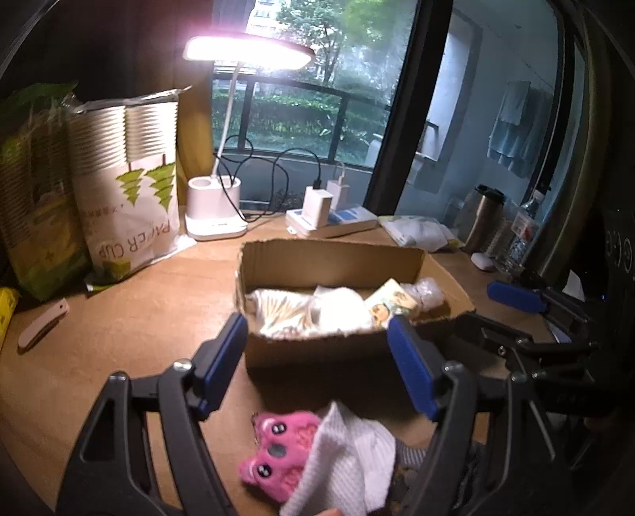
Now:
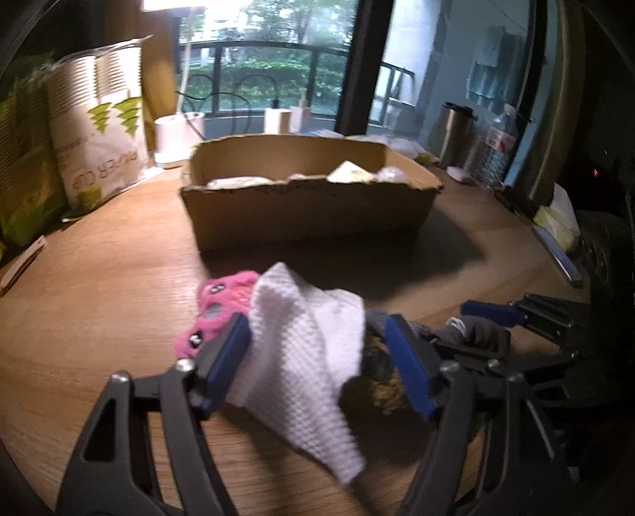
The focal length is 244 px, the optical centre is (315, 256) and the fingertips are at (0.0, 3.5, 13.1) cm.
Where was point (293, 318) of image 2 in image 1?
[343, 457]
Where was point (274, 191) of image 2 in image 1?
[331, 339]
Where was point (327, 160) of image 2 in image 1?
[367, 266]
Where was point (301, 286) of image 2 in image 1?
[348, 423]
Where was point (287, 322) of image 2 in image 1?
[338, 460]
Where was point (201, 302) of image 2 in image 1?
[261, 434]
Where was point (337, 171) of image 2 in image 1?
[380, 290]
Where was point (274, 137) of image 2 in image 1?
[318, 243]
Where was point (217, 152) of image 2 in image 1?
[262, 253]
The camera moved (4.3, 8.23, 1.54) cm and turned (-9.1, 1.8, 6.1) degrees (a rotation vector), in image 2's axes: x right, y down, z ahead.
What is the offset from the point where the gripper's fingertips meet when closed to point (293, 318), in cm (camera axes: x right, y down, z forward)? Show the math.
Match in image 1: (343, 457)
Lens distortion: too large to triangulate
Estimated depth ≈ 13.3 cm
Right of the camera = (x - centre x) * depth / focal length = (293 - 315) * 13.3 / 244 = -1.2 cm
Down from the camera = (y - centre y) * depth / focal length = (318 - 256) * 13.3 / 244 = 3.4 cm
From the fingertips = (right, down, depth) - fingertips = (-1.2, 3.4, 13.3) - (0.0, 3.5, 13.1) = (-1.2, -0.1, 0.2) cm
Is that point where the fingertips would close? yes
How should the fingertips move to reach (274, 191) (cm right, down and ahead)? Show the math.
Match in image 1: (331, 339)
Lens distortion: small
With the camera's turn undone = (331, 339) rotated by (9.1, -1.8, -6.1) degrees = (329, 296)
Shift in y = 296 - 191 = 105 px
Pixels from centre = 296 - 256 = 40 px
Depth = (focal length * move down - pixels from centre * move ahead) / shift = (244 * 8.23 - 40 * 1.54) / 105 = (2008.12 - 61.6) / 105 = 1946.52 / 105 = 18.5 cm
Right of the camera ≈ -3.2 cm
Down from the camera ≈ -5.1 cm
From the fingertips = (right, down, depth) - fingertips = (-3.2, -5.1, 18.5) - (0.0, 3.5, 13.1) = (-3.2, -8.6, 5.4) cm
Is that point where the fingertips would close? no
